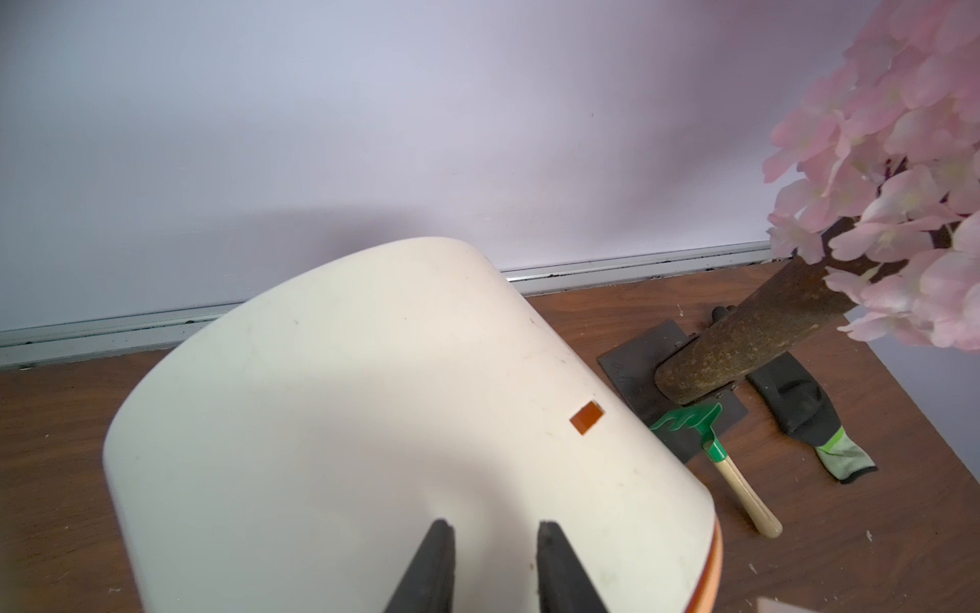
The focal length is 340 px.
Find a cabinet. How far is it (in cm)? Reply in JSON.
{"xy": [344, 397], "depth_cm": 12.5}
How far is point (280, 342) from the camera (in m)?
0.13
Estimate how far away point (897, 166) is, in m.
0.17
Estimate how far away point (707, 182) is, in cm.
41.3
